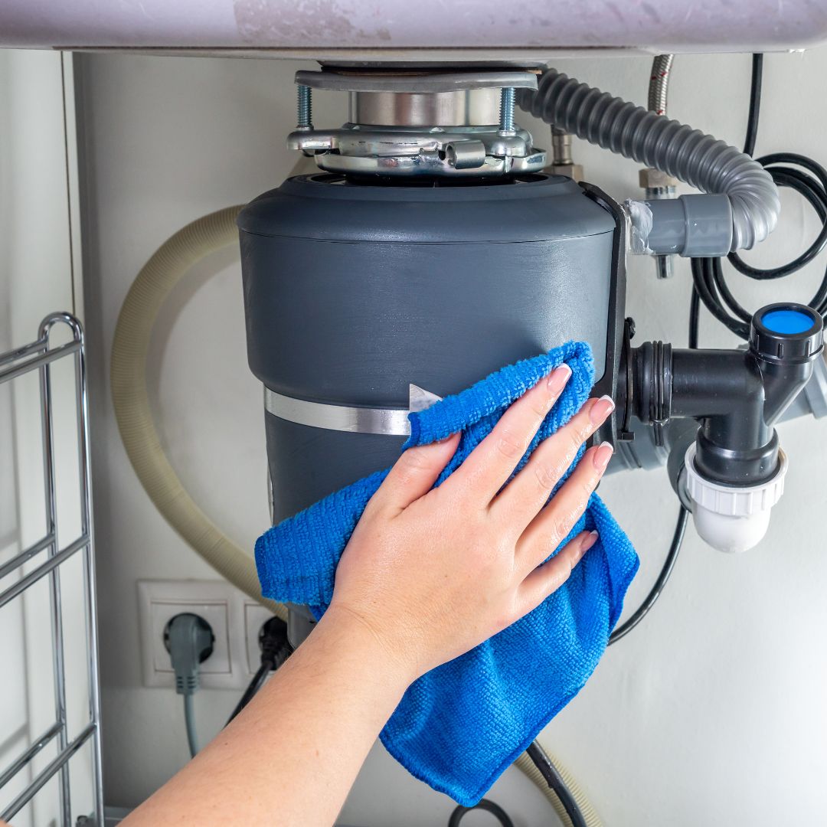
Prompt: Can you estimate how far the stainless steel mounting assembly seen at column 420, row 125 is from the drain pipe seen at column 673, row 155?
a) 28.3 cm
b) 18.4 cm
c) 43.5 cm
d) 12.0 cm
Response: b

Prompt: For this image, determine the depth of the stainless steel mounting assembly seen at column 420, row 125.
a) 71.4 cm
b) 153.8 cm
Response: a

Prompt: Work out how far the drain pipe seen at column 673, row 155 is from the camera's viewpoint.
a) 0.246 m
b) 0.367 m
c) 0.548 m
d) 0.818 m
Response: d

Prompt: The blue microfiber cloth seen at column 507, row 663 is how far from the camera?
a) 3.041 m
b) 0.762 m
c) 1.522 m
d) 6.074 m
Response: b

